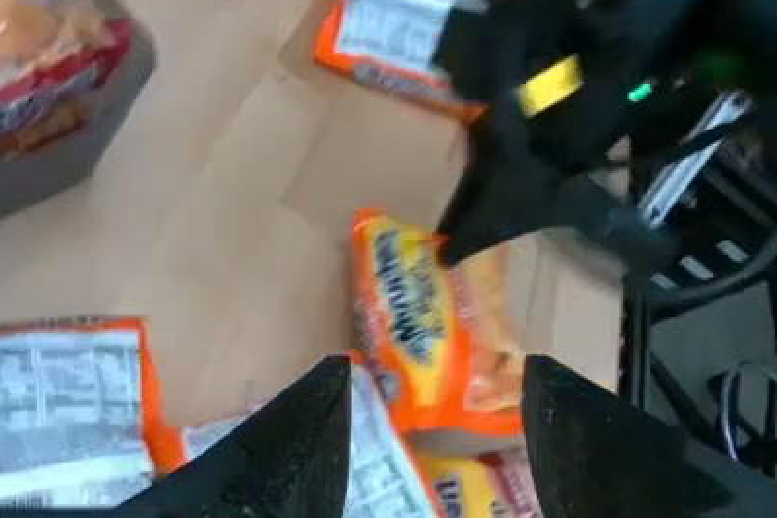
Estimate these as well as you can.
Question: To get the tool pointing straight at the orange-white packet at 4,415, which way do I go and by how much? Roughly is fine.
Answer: Left 14 cm; down 7 cm

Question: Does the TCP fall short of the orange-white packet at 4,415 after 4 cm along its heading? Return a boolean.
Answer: True

